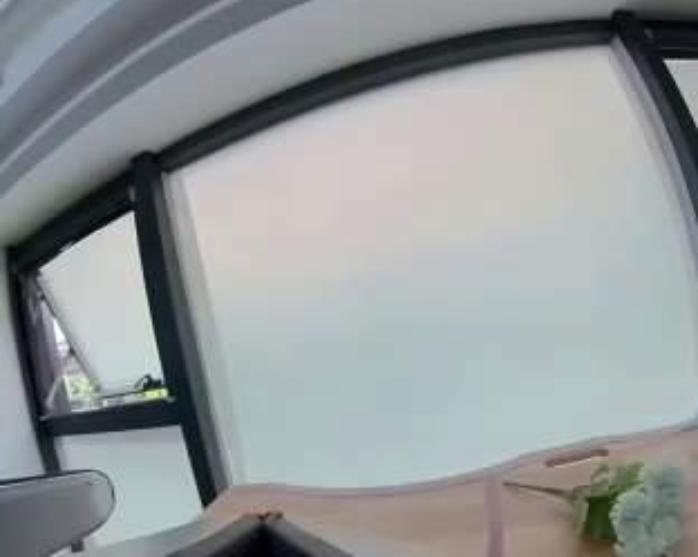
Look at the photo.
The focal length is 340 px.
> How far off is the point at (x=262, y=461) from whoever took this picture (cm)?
Maybe 92.5 cm.
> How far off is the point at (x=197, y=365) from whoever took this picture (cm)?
Maybe 93.9 cm.
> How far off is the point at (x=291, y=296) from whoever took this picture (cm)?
Maybe 96.2 cm.
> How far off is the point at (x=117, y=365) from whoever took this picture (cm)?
Maybe 108.8 cm.
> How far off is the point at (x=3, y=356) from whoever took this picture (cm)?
Maybe 92.1 cm.
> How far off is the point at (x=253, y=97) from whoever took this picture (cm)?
Maybe 95.6 cm.
